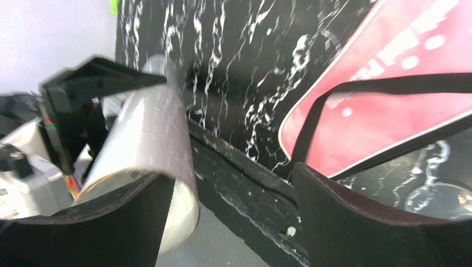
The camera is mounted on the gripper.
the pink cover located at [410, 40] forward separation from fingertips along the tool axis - 14 centimeters
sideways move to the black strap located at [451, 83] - right: 20 centimeters
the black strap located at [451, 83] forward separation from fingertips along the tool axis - 10 centimeters
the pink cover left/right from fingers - right: 17 centimeters
